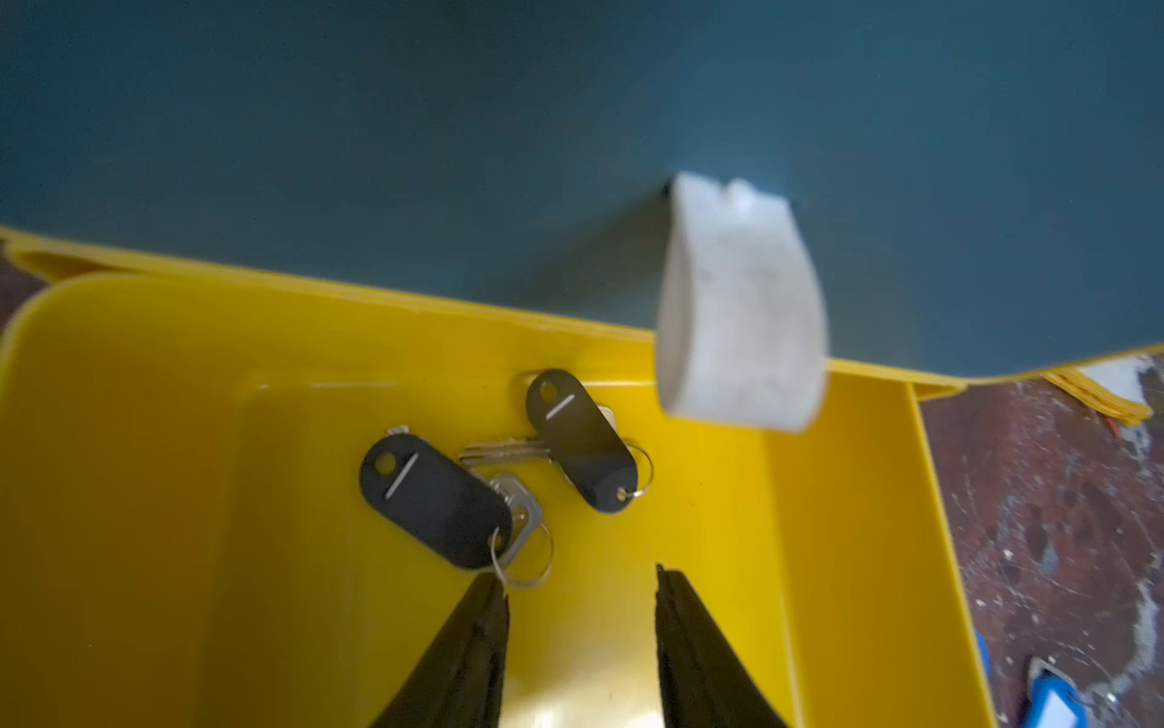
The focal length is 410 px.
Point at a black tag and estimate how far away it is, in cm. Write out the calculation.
Position in the image: (430, 496)
Endpoints: (368, 452), (503, 548)
Span in pixels = sqrt((503 - 368)**2 + (548 - 452)**2) = 166 px
True span ~ 4.9 cm
Distance = focal length * true span / span in pixels = 410 * 4.9 / 166 = 12.1 cm
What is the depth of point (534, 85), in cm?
4.1
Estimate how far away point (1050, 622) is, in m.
0.183
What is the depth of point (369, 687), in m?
0.111
